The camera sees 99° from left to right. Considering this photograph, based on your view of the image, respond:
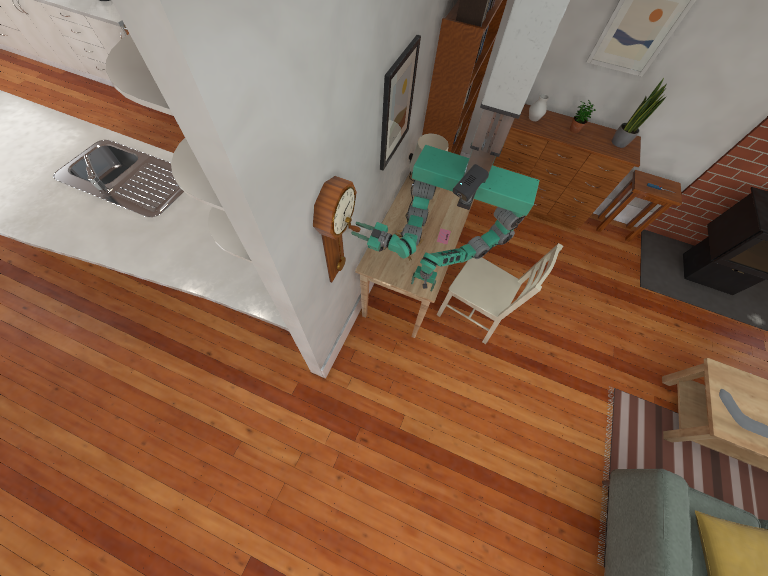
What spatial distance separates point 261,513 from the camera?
2084mm

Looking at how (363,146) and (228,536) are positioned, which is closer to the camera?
(363,146)

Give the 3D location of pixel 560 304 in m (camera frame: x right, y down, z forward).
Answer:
(1.601, 0.150, 2.955)

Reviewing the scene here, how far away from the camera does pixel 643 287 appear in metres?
3.084

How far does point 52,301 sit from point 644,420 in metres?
4.836

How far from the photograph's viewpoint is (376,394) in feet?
8.144

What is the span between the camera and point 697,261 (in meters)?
3.070

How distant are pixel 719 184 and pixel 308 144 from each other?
365.1 cm

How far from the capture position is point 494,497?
2195mm

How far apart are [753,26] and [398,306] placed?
2.983m

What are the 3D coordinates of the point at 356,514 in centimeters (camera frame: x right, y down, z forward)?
(-17.8, 146.5, 210.8)

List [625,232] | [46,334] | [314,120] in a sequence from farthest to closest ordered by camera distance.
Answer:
[625,232] → [46,334] → [314,120]

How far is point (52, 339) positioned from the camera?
8.383 feet

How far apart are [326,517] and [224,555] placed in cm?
62.6

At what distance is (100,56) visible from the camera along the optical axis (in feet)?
12.282

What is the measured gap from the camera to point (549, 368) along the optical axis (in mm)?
2656

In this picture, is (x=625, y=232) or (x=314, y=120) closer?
(x=314, y=120)

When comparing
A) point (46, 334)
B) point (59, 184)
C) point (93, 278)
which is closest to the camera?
point (59, 184)

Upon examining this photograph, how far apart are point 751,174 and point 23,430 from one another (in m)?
5.844

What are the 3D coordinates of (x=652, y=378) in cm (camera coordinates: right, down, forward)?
(219.3, 73.9, 266.1)

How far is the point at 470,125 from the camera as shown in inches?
130.17

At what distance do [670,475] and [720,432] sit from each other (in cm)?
64.3

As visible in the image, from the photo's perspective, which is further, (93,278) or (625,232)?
(625,232)
